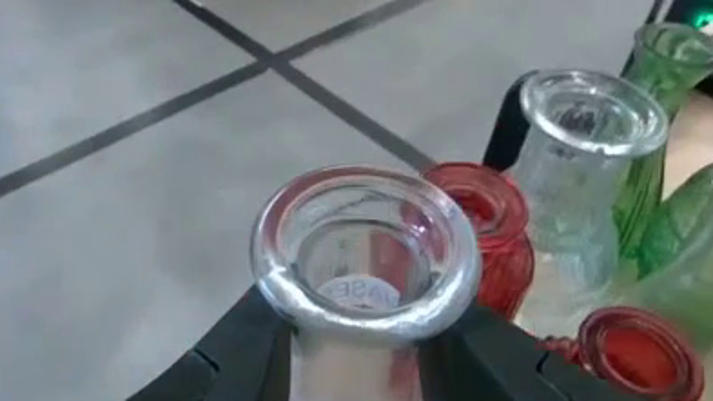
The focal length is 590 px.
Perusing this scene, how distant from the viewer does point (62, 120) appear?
1798mm

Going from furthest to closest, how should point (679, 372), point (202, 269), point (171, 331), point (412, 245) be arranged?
point (202, 269)
point (171, 331)
point (679, 372)
point (412, 245)

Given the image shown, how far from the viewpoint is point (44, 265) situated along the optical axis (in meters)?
1.404

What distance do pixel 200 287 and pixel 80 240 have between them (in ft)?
1.174

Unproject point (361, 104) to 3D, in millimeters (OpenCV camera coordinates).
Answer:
(14, -320, 1974)

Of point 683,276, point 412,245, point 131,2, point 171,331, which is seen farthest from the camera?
point 131,2

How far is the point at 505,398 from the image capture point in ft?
0.224

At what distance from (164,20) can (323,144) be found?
96.0cm

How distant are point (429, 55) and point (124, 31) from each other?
1166 mm

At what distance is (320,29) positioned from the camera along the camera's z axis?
229.7cm

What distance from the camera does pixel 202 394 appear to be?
61 mm

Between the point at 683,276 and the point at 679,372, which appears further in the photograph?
the point at 683,276

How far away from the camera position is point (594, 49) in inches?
92.27

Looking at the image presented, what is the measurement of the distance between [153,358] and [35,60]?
1333mm

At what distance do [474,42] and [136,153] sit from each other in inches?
52.93

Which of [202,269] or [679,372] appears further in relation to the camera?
[202,269]

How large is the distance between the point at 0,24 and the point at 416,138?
5.487 feet

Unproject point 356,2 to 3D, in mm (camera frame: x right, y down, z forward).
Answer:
(-5, -828, 2471)

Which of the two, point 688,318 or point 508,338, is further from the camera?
point 688,318

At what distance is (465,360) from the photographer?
79 millimetres

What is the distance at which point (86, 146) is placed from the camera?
172.5 cm

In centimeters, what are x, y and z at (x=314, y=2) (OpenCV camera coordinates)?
(-17.8, -82.5, 244.9)

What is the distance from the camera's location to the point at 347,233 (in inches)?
4.07
